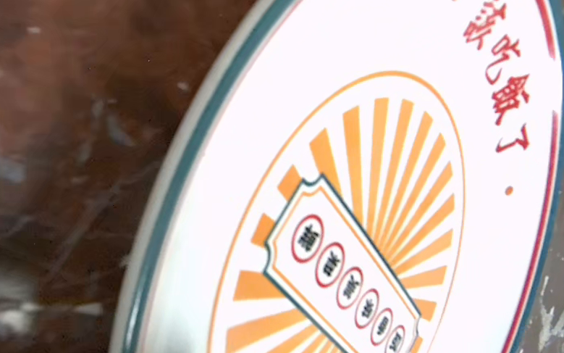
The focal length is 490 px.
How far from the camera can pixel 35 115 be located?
0.233 feet

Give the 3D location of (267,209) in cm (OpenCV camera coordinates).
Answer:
(-0.4, 0.6, 10.9)

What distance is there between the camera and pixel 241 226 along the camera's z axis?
10.3 cm

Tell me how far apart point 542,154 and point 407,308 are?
7.1cm

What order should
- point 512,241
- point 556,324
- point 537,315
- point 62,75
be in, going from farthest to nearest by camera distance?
point 556,324
point 537,315
point 512,241
point 62,75

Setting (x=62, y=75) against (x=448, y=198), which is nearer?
(x=62, y=75)

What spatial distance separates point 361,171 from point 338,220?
13 mm

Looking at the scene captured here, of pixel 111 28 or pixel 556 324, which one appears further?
pixel 556 324

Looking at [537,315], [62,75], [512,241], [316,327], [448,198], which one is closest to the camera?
[62,75]

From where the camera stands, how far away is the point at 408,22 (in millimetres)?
127

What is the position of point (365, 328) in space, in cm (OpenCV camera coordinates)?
(2.2, 4.1, 15.4)

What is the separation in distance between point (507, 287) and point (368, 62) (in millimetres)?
119

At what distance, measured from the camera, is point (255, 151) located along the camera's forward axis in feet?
0.332

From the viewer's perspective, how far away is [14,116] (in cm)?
6.9

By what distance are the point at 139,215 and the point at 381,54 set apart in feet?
0.227

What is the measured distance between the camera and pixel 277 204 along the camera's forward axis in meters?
0.111

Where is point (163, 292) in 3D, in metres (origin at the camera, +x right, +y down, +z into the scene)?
(-0.022, 0.020, 0.087)

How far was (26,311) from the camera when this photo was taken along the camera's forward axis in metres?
0.077

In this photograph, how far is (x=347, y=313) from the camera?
14.5cm

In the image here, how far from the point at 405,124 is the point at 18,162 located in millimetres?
103

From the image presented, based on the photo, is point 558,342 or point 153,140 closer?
point 153,140

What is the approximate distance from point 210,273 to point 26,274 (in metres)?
0.036

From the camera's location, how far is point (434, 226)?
6.70 inches
